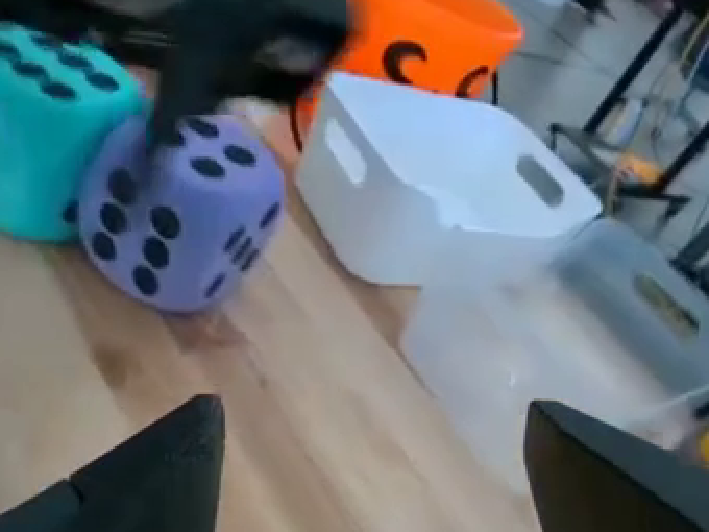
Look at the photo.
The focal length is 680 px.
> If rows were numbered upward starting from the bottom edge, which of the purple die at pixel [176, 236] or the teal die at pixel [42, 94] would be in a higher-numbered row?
The teal die
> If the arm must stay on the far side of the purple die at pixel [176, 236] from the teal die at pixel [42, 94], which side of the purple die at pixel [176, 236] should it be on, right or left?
Right
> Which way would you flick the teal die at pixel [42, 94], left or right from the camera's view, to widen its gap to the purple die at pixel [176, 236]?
Left
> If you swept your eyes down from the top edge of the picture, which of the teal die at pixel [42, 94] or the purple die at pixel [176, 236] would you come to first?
The teal die
